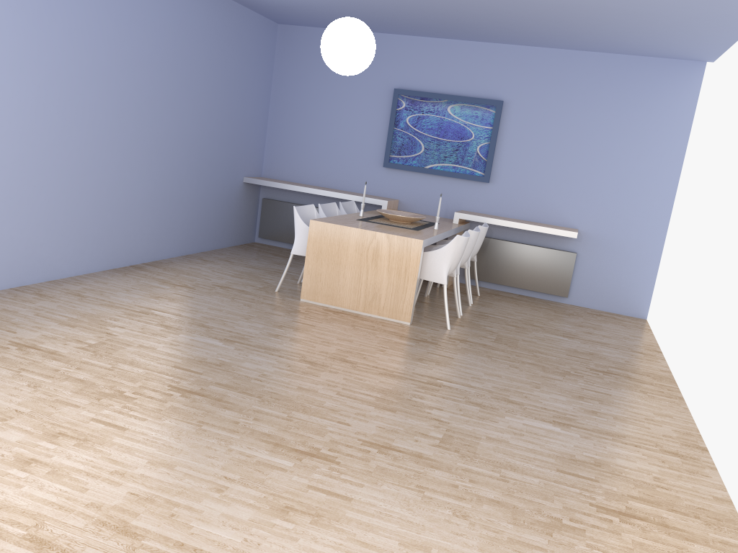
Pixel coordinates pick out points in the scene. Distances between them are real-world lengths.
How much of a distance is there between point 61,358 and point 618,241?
5590 mm

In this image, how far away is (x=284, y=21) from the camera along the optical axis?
751 cm

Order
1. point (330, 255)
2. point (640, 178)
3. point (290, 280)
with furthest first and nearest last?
point (640, 178) > point (290, 280) > point (330, 255)

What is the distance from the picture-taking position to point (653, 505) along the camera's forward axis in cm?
286

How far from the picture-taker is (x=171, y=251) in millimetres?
6559

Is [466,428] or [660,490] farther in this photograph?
[466,428]

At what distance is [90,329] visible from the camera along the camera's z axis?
13.4ft

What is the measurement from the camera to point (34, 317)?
4170 mm

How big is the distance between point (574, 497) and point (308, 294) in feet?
10.5

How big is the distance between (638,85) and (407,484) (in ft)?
18.0

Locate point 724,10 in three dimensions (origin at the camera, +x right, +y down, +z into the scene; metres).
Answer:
(2.55, -1.91, 4.59)

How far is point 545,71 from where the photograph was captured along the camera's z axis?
22.6ft

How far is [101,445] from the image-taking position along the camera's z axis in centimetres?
269

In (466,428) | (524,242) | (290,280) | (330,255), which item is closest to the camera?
(466,428)

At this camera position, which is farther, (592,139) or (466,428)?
(592,139)

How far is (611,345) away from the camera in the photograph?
5.60 m

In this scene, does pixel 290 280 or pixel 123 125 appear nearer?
pixel 123 125

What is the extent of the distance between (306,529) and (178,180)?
4.84 m

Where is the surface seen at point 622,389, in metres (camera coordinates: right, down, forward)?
(1.75, 0.78, 4.41)

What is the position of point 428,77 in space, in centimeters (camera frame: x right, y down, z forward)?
(68, -227, 728)

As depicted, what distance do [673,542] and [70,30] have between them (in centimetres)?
504

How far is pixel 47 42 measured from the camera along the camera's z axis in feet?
15.1

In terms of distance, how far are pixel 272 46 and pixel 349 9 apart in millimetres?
1666
